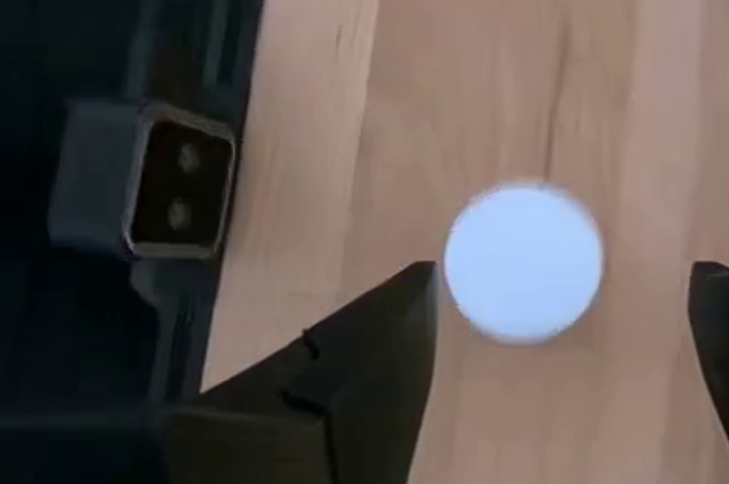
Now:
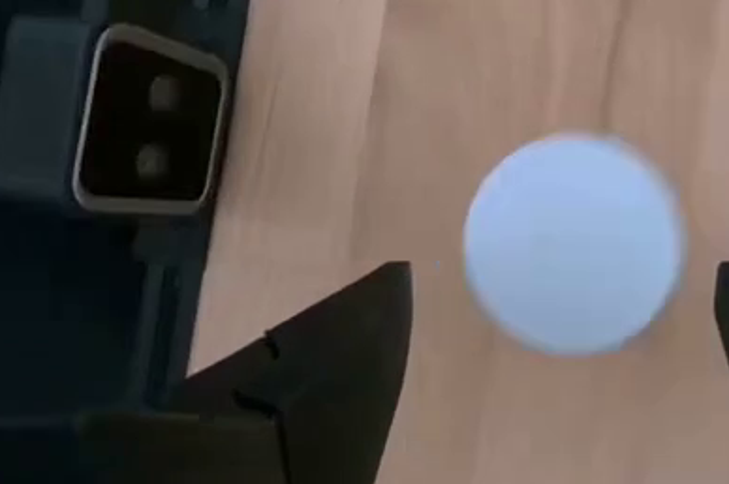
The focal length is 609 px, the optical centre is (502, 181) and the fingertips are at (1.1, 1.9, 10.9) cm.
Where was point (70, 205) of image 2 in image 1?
[121, 249]
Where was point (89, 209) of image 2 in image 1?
[135, 253]
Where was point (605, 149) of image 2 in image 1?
[547, 194]
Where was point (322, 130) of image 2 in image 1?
[315, 185]
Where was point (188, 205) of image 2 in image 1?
[205, 250]
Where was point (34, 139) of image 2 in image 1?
[92, 198]
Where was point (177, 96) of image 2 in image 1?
[198, 160]
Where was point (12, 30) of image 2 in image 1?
[70, 111]
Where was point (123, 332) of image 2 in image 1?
[137, 359]
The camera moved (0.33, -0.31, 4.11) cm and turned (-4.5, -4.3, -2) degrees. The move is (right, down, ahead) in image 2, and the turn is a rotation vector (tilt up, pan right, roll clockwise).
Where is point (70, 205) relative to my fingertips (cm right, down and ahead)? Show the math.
Match in image 1: (121, 249)
Lens distortion: small
Without the rotation = (121, 249) rotated by (4.5, 4.3, 2) degrees = (182, 187)
Disparity in x = 182 - 70 = 112 px
Pixels from centre = 182 - 502 = -320 px
Depth = (focal length × move right - pixels from centre × move ahead) / disparity = (609 × 0.33 - (-320) × 4.11) / 112 = (200.97 - (-1315.2)) / 112 = 1516.17 / 112 = 13.5 cm
Right of the camera ≈ -9.7 cm
Down from the camera ≈ 0.5 cm
Offset = (right, down, depth) - fingertips = (-9.7, 0.5, 13.5) - (1.1, 1.9, 10.9) = (-10.8, -1.4, 2.6) cm
Would the fingertips close on that exact spot? no
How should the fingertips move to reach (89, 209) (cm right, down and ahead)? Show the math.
Match in image 1: (135, 253)
Lens distortion: small
Without the rotation = (135, 253) rotated by (4.5, 4.3, 2) degrees = (195, 191)
Disparity in x = 195 - 89 = 106 px
Pixels from centre = 195 - 502 = -307 px
Depth = (focal length × move right - pixels from centre × move ahead) / disparity = (609 × 0.33 - (-307) × 4.11) / 106 = (200.97 - (-1261.77)) / 106 = 1462.74 / 106 = 13.8 cm
Right of the camera = (x - centre x) × depth / focal length = (89 - 502) × 13.8 / 609 = -9.4 cm
Down from the camera = (y - centre y) × depth / focal length = (209 - 181) × 13.8 / 609 = 0.6 cm
Offset = (right, down, depth) - fingertips = (-9.4, 0.6, 13.8) - (1.1, 1.9, 10.9) = (-10.5, -1.3, 2.9) cm
Would the fingertips close on that exact spot? no
